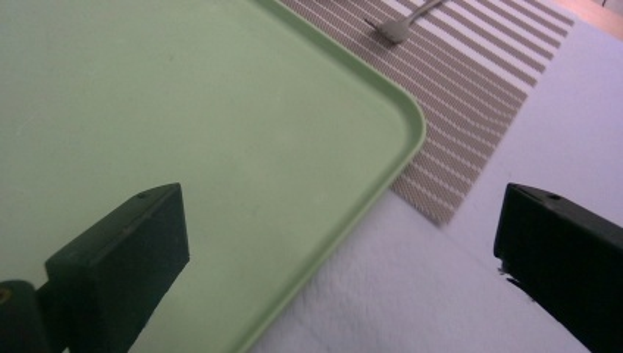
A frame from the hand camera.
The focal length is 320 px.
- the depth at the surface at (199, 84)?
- 0.208m
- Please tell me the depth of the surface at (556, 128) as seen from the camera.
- 0.244m
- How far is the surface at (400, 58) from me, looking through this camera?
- 0.252m
